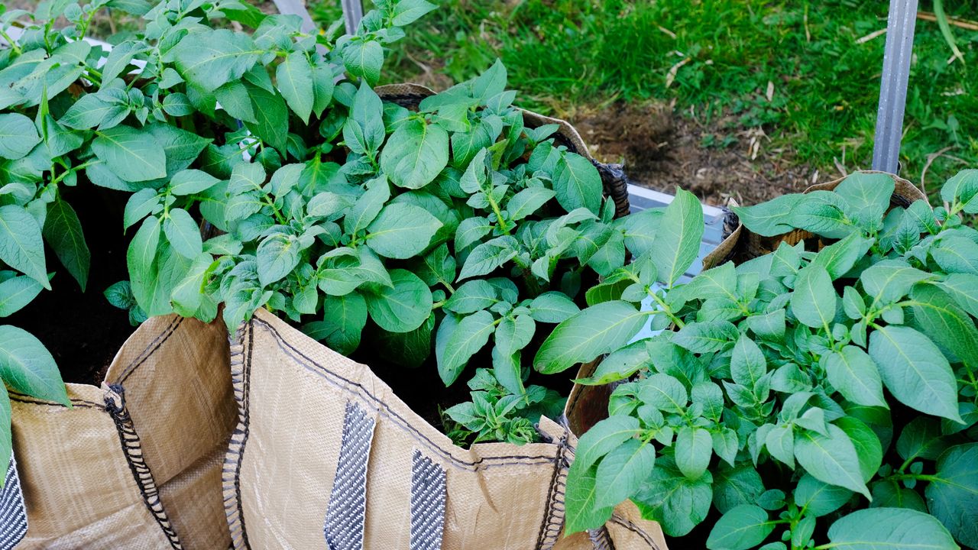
How far is the green leaf seen at x=589, y=336 from me, looking through this camera?
1: 1.92 meters 2: 5.92 meters 3: 3.37 meters 4: 1.10 meters
Answer:
4
What distance is pixel x=150, y=281 from the camera at?
1: 2.32 meters 2: 8.25 meters 3: 4.37 meters 4: 1.23 meters
Answer:
4
i need the depth for pixel x=98, y=151
1: 1.25 meters 2: 0.75 meters 3: 0.45 meters 4: 0.27 meters
Answer:
1
What is the true 3D distance from pixel x=98, y=151 to the green leaf seen at x=589, y=336?
1: 0.50 meters 2: 0.24 meters 3: 0.11 meters 4: 1.04 meters
Answer:
1
Say the depth of pixel x=529, y=469.
1: 1.89 meters 2: 1.12 meters
Answer:
2
depth of pixel x=464, y=147
1: 1.23 meters 2: 1.83 meters
Answer:
1
